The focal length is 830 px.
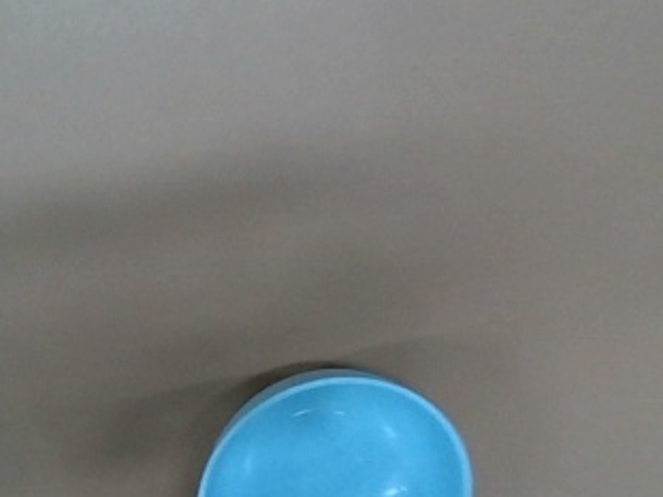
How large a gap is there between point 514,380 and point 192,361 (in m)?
0.176

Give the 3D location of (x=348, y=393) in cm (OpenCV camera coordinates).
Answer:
(0.8, 7.4, 41.8)

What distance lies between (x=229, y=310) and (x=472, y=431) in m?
0.154

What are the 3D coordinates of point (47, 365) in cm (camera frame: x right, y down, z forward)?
(-14.0, 5.8, 39.7)

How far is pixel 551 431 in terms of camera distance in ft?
1.529

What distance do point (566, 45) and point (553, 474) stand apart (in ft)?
0.771

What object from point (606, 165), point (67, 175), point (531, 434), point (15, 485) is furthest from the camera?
point (531, 434)

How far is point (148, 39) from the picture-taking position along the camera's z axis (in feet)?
1.222

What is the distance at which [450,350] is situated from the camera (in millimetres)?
441

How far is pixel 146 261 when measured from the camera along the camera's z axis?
1.296 feet

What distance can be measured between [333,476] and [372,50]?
217mm

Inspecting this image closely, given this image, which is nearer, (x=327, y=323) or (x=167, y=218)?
(x=167, y=218)

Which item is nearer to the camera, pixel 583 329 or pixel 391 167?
pixel 391 167

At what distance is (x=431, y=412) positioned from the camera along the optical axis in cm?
39.0

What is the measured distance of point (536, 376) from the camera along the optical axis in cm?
45.6

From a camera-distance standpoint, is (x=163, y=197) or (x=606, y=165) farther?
(x=606, y=165)

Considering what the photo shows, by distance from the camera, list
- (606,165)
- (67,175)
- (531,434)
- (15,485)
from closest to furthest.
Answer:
(67,175) < (15,485) < (606,165) < (531,434)

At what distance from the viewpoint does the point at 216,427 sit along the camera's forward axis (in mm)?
423

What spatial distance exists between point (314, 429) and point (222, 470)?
0.173 feet

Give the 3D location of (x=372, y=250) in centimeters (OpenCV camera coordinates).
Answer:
(2.0, 0.2, 41.8)

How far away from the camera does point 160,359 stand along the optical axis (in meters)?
0.408

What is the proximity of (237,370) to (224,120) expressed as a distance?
125 millimetres

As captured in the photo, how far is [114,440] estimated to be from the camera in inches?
16.26
